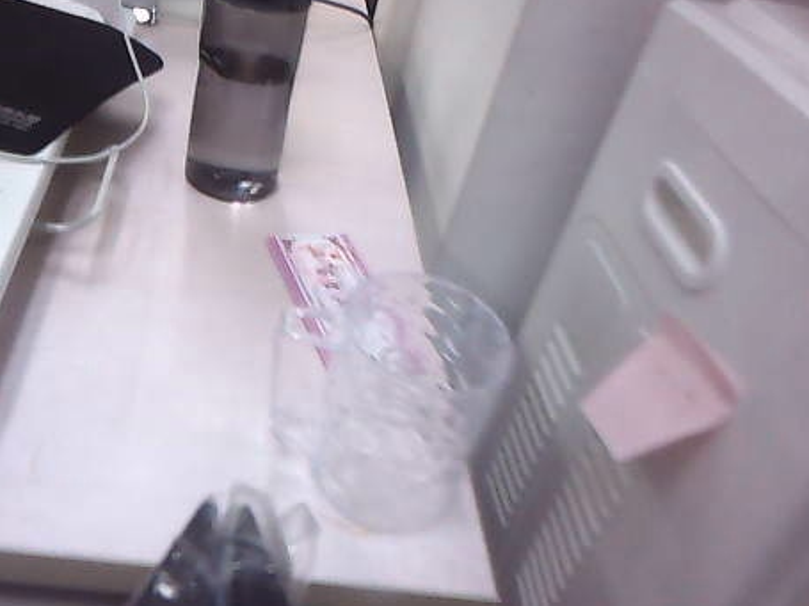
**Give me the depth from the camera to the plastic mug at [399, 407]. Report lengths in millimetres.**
Roughly 341 mm.

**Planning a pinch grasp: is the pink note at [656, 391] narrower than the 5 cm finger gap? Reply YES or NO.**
NO.

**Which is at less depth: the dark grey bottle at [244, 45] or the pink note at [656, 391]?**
The pink note.

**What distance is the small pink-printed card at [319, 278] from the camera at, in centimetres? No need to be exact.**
Roughly 53 cm.

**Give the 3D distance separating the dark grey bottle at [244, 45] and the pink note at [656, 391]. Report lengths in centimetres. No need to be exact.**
Roughly 32 cm.

